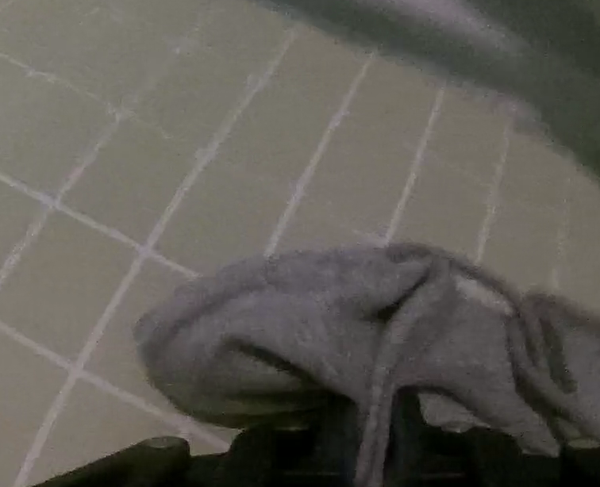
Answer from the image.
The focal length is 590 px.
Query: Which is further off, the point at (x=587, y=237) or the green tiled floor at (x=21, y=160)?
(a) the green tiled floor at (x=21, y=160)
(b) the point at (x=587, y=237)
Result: (b)
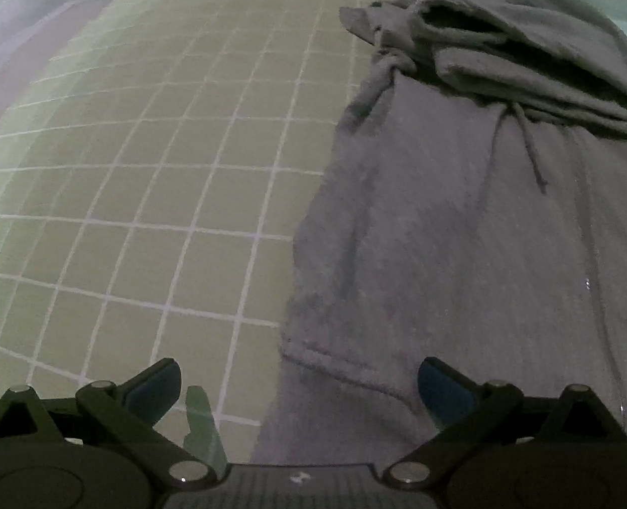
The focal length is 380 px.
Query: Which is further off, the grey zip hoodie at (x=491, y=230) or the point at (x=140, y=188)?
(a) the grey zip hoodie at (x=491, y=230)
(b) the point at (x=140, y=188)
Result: (b)
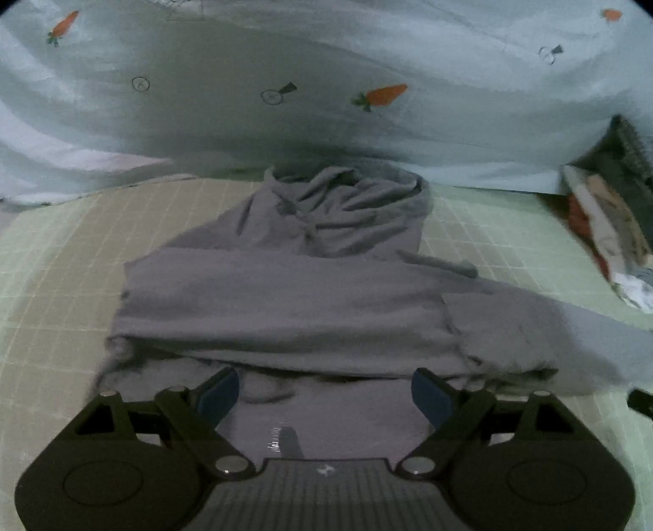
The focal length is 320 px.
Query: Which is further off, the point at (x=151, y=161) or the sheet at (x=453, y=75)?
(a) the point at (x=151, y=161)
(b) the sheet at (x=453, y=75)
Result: (a)
